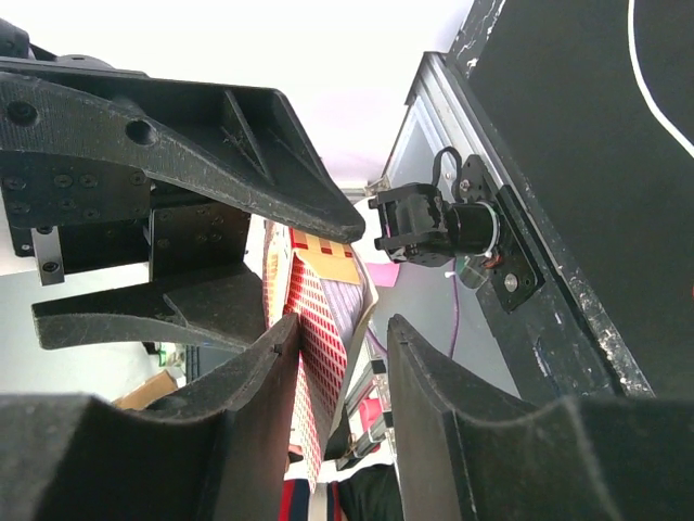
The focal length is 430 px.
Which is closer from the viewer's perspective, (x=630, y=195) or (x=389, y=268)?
(x=630, y=195)

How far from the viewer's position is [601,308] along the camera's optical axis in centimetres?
37.2

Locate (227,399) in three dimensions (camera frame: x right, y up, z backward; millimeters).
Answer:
(-21, -24, -74)

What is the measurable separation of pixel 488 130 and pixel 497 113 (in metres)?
0.024

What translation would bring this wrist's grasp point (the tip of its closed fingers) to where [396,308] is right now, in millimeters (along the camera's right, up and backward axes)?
(95, -65, -671)

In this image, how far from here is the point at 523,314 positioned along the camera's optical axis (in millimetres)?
472

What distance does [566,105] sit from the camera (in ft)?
1.310

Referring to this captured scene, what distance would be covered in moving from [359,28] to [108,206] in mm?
537

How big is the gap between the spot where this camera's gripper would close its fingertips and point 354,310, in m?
0.026

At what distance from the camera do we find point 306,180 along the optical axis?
0.161m

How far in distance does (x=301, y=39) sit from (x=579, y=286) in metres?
0.481

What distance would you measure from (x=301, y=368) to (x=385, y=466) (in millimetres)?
1071

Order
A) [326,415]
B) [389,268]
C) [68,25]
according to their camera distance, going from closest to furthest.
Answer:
[326,415] → [68,25] → [389,268]

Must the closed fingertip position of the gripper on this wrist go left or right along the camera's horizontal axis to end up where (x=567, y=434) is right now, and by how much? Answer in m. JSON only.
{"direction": "right", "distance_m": 0.019}

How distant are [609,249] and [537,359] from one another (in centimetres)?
14.8

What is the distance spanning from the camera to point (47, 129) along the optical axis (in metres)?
0.133

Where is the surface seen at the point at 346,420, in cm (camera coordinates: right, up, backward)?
(-0.3, -39.5, -107.9)

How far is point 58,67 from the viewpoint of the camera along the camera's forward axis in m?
0.136

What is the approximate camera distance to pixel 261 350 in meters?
0.105

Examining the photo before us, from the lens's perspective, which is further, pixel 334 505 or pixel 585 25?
pixel 334 505

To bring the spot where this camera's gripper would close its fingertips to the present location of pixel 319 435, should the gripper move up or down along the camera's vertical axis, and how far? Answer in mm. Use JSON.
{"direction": "down", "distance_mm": 34}

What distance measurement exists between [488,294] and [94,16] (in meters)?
0.597

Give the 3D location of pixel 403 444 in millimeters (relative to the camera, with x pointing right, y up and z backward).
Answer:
(13, -41, -97)

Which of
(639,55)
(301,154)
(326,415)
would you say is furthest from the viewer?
(639,55)

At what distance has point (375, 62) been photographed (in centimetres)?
64.8

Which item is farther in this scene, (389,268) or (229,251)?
(389,268)

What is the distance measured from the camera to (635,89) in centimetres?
33.2
